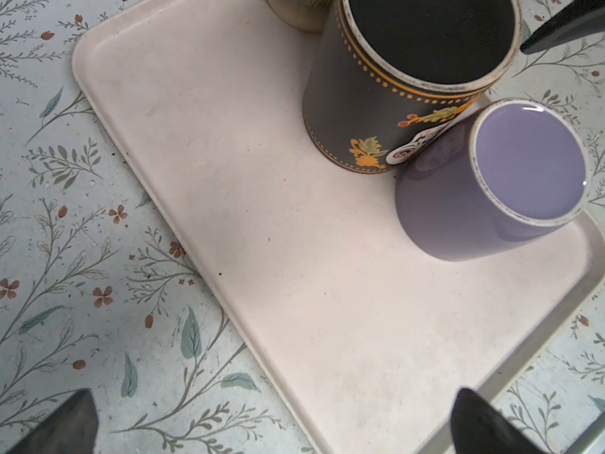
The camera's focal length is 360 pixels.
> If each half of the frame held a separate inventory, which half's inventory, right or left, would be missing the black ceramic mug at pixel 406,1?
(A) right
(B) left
(B)
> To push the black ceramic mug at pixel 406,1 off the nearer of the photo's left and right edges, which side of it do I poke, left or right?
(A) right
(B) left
(B)
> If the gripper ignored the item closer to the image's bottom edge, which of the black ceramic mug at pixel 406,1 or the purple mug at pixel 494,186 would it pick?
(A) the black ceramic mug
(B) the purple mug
(A)
